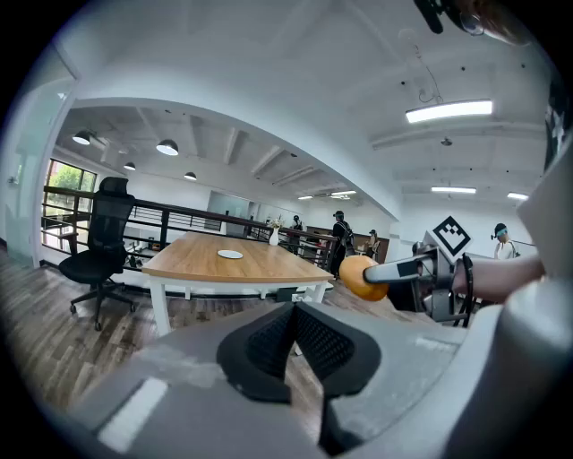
> Report the depth value at the spot at column 290, row 276. Give it in cm.
68 cm
> Please verify whether the lens is less than 200 cm from the spot at column 197, row 253. Return a boolean.
true
> dist the spot at column 362, row 281 to the spot at column 230, row 116? Give it in cm.
195 cm
> How far from the camera would you say the spot at column 362, row 281 is? Give it in cm.
19 cm
> Verify: the spot at column 193, row 142 has smaller depth from the camera than the spot at column 202, row 188. Return a boolean.
true
> What's the range from the camera to the spot at column 184, row 194? Give it in cm.
520 cm
